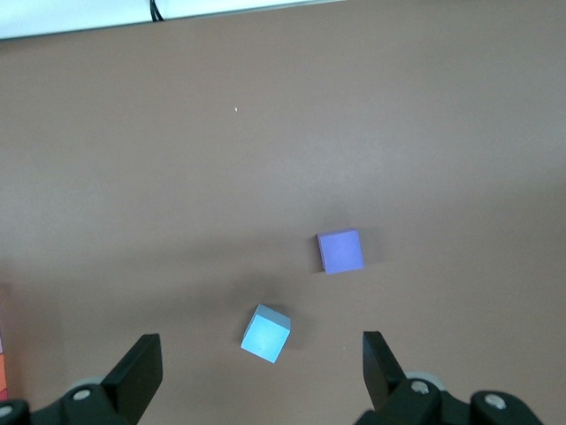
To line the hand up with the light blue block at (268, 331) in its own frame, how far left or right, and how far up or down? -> left 1.2 centimetres; down 16.8 centimetres
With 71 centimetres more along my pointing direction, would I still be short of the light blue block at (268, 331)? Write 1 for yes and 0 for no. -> 0
